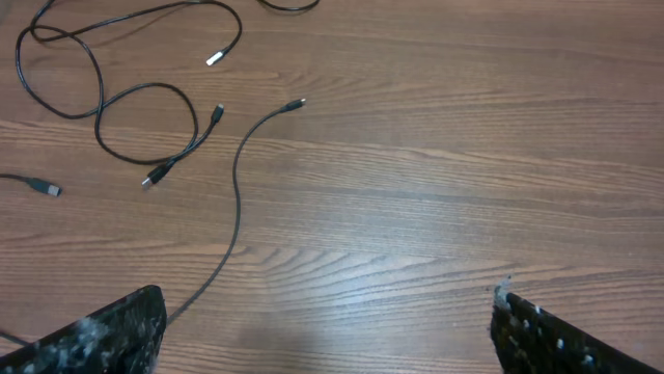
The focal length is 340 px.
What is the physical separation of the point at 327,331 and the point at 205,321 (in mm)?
148

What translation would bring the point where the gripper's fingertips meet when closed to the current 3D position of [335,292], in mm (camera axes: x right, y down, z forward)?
(4, 99, 332)

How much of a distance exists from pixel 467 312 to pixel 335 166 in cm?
26.0

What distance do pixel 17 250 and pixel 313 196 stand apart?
0.385 metres

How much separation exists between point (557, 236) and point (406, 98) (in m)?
0.298

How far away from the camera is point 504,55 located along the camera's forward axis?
584mm

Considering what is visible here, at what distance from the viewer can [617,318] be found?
0.432m

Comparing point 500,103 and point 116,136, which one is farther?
point 500,103

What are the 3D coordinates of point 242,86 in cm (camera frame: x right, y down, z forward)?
(-14.4, -16.0, 53.3)

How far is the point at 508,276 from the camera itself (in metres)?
0.445

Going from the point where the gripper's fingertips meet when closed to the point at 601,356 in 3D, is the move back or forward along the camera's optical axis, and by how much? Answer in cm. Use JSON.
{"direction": "back", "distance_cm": 3.5}

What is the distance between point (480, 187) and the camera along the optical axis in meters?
0.490

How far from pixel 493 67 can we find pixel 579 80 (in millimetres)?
150

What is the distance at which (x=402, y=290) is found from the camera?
0.432 metres

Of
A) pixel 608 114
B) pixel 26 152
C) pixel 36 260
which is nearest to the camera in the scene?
pixel 36 260

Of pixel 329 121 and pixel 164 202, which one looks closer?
pixel 164 202

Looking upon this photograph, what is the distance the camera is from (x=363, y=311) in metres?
0.421

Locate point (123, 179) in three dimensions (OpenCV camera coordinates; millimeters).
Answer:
(-293, -12, 468)

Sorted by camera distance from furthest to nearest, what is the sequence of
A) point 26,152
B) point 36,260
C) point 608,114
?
point 608,114 → point 26,152 → point 36,260

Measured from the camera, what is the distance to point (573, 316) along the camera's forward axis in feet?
1.412

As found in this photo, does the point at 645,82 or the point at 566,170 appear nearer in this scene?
the point at 566,170

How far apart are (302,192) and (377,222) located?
0.366 feet

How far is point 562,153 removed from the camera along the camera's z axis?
0.517m

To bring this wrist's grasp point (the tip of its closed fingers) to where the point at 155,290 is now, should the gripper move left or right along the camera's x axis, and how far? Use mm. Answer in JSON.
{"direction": "left", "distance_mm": 48}

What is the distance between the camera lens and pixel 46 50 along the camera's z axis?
541 millimetres

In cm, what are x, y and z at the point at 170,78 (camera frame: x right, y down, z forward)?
(-25.8, -17.3, 53.3)

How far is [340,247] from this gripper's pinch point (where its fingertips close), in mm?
356
